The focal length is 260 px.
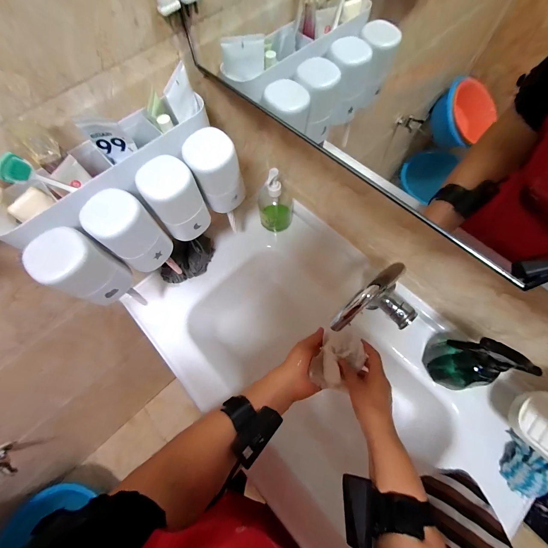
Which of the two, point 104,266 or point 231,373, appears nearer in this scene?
point 104,266

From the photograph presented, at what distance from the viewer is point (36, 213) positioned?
0.977 feet

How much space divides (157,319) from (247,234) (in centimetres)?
28.8

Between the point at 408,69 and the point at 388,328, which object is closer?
the point at 388,328

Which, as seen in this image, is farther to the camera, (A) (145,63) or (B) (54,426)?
(B) (54,426)

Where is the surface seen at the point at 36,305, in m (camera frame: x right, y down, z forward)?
(-0.407, 0.055, 0.444)

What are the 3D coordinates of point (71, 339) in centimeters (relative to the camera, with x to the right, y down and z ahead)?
(-43.3, 13.9, 55.3)

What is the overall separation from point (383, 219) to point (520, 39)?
44.08 inches

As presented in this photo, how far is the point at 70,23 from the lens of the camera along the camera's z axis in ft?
0.843

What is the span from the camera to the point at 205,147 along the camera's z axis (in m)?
0.340

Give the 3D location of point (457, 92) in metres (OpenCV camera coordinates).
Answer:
(0.716, -0.711, 1.012)

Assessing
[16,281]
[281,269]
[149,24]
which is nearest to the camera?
[149,24]

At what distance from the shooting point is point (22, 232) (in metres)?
0.288

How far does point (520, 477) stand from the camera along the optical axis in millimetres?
404

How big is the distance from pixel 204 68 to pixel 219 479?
0.542 m

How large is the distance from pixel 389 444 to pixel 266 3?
649 millimetres

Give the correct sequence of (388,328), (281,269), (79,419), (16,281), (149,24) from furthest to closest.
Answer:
(79,419), (281,269), (388,328), (16,281), (149,24)

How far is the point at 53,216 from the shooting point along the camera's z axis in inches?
11.74

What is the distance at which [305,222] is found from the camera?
0.627m

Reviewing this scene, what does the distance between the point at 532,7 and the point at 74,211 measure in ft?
4.878

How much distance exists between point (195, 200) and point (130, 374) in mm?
730

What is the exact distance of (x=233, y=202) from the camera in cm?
42.0

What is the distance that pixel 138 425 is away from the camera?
3.682 feet
